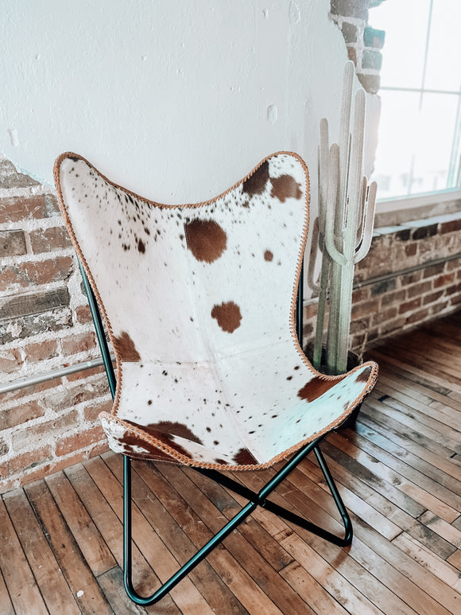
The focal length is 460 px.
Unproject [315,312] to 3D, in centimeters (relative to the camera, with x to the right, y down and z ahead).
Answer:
(39, 2, 209)

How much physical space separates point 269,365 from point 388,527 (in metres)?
0.60

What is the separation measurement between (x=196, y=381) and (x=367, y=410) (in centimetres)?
92

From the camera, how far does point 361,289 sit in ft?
7.52

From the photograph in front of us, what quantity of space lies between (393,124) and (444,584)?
81.6 inches

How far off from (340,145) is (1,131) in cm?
107

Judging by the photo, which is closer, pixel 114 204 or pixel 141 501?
pixel 114 204

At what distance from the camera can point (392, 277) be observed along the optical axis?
2410 mm

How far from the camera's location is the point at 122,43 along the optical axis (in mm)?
1312

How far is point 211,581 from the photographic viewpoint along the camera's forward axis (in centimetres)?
122

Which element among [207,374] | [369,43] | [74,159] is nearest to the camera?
[74,159]

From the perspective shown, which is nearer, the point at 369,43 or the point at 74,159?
the point at 74,159

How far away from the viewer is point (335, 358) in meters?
1.79

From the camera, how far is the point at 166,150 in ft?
4.86

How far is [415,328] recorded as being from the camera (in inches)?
107

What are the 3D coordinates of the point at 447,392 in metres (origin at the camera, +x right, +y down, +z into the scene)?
(0.97, 0.38, 2.05)

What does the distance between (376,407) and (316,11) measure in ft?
5.11

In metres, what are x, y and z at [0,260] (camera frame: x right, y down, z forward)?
(-0.67, -0.14, 1.34)

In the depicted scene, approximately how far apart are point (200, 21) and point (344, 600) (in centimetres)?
169

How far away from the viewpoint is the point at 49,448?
159 centimetres

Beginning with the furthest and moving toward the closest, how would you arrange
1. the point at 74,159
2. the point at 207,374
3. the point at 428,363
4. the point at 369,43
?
the point at 428,363 > the point at 369,43 > the point at 207,374 > the point at 74,159

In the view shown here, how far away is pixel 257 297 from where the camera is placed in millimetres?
1447

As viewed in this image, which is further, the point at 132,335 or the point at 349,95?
the point at 349,95
